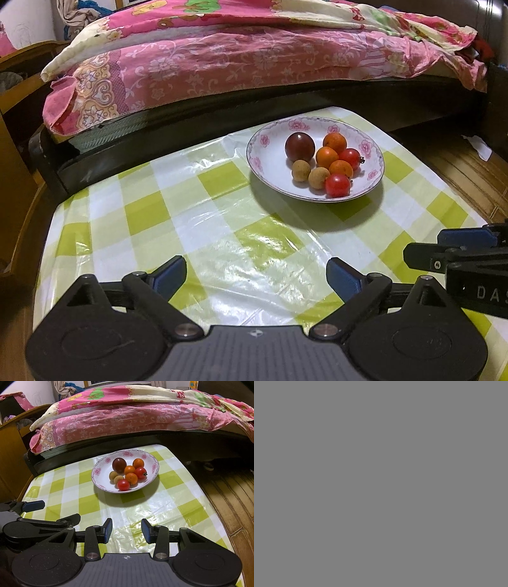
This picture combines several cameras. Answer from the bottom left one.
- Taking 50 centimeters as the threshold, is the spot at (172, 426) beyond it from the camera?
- no
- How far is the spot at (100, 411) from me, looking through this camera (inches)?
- It's about 13.0 inches away.
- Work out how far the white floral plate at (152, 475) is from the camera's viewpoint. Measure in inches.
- Its depth is about 11.3 inches.
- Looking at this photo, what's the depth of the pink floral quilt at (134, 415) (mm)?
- 341 millimeters or so.
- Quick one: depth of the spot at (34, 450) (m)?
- Depth: 0.335 meters.
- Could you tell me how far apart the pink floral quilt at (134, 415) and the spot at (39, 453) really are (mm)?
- Best guess: 431 millimeters.
